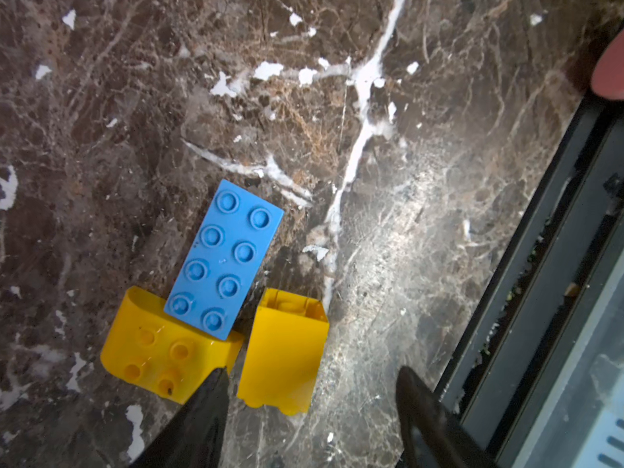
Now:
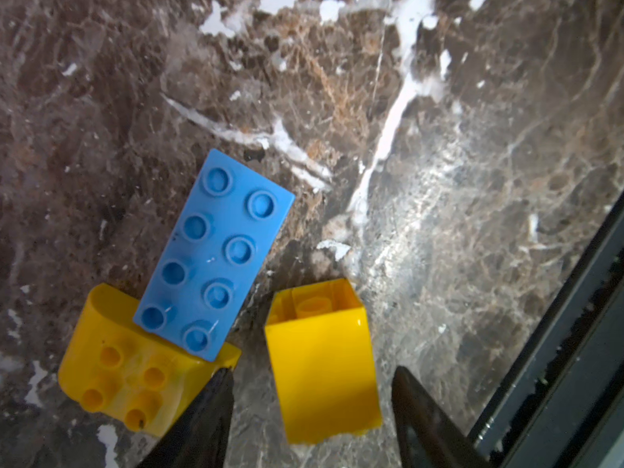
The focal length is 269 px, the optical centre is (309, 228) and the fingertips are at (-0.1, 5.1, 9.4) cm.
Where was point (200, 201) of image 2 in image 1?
[215, 217]
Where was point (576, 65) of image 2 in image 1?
[487, 110]
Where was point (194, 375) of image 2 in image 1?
[210, 353]
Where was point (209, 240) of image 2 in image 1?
[222, 246]
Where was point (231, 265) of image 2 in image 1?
[239, 264]
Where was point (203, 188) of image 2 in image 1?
[217, 207]
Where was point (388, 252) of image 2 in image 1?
[357, 253]
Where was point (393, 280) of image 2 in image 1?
[363, 275]
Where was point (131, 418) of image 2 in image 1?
[162, 387]
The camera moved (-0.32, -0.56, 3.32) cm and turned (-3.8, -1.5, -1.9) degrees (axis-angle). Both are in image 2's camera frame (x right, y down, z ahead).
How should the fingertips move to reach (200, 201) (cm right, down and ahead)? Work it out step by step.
Same point in image 1: (215, 217)
Lens distortion: small
Corrected for the turn = (215, 217) rotated by (3.8, 1.5, 1.9) degrees = (223, 196)
Disparity in x = 223 - 200 = 23 px
Pixels from centre = 223 - 309 = -86 px
Depth = (focal length · move right - pixels from centre · move ahead) / disparity = (269 · (-0.32) - (-86) · 3.32) / 23 = (-86.08 - (-285.52)) / 23 = 199.44 / 23 = 8.7 cm
Right of the camera = (x - centre x) · depth / focal length = (200 - 309) · 8.7 / 269 = -3.5 cm
Down from the camera = (y - centre y) · depth / focal length = (201 - 228) · 8.7 / 269 = -0.9 cm
Offset = (right, down, depth) - fingertips = (-3.5, -0.9, 8.7) - (-0.1, 5.1, 9.4) = (-3.4, -6.0, -0.7) cm
Between the fingers? no
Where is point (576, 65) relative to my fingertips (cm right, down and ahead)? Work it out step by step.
Same point in image 1: (487, 110)
Lens distortion: small
Corrected for the turn = (487, 110) rotated by (3.8, 1.5, 1.9) degrees = (508, 92)
Disparity in x = 508 - 576 = -68 px
Pixels from centre = 508 - 309 = 199 px
Depth = (focal length · move right - pixels from centre · move ahead) / disparity = (269 · (-0.32) - 199 · 3.32) / (-68) = (-86.08 - 660.68) / (-68) = -746.76 / (-68) = 11.0 cm
Right of the camera ≈ 11.0 cm
Down from the camera ≈ -6.3 cm
Offset = (right, down, depth) - fingertips = (11.0, -6.3, 11.0) - (-0.1, 5.1, 9.4) = (11.1, -11.4, 1.6) cm
Between the fingers? no
